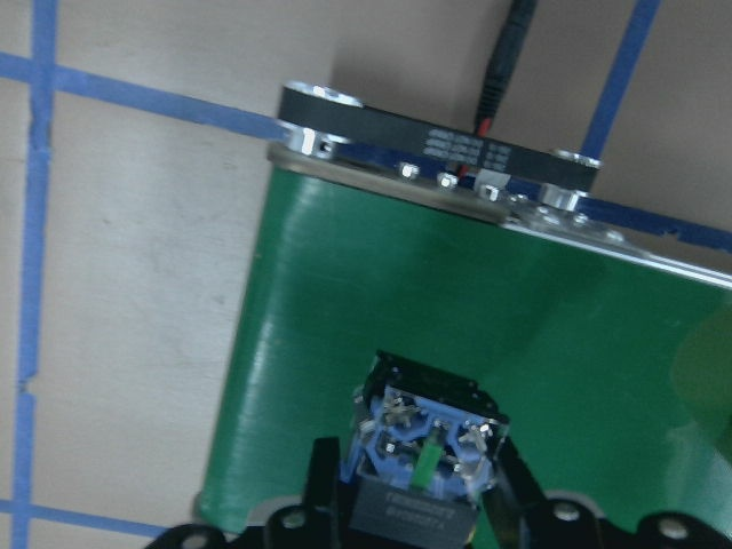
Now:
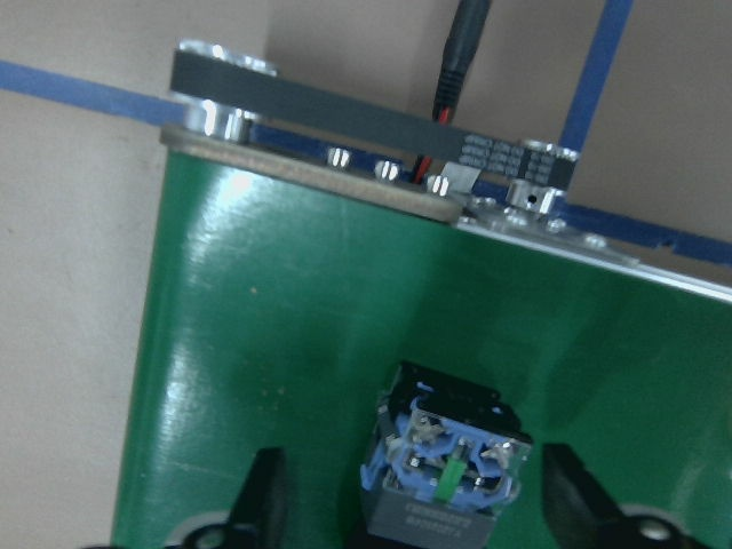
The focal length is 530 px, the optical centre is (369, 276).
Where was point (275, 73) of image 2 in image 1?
[361, 105]
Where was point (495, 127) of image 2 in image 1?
[527, 133]
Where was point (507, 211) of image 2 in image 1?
[542, 210]
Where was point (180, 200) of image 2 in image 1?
[282, 207]
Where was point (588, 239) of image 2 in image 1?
[609, 235]
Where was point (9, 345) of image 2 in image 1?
[104, 320]
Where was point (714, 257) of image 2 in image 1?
[713, 245]
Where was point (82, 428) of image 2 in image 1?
[165, 390]
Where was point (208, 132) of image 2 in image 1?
[307, 152]
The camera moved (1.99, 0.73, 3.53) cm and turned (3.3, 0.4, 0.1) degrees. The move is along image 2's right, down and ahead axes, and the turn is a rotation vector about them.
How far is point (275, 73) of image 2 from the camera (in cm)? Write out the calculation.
In image 1: (361, 105)
Lens distortion: small
With the camera's turn undone = (361, 105) rotated by (-3.3, -0.4, -0.1) degrees = (357, 138)
Shift in x = 357 - 275 = 82 px
Pixels from centre = 357 - 369 = -12 px
Depth = (focal length * move right - pixels from centre * move ahead) / shift = (530 * 1.99 - (-12) * 3.53) / 82 = (1054.7 - (-42.36)) / 82 = 1097.06 / 82 = 13.4 cm
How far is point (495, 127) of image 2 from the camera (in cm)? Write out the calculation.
In image 1: (527, 133)
Lens distortion: small
With the camera's turn undone = (527, 133) rotated by (-3.3, -0.4, -0.1) degrees = (521, 165)
Shift in y = 165 - 127 = 38 px
Pixels from centre = 165 - 276 = -111 px
Depth = (focal length * move down - pixels from centre * move ahead) / shift = (530 * 0.73 - (-111) * 3.53) / 38 = (386.9 - (-391.83)) / 38 = 778.73 / 38 = 20.5 cm
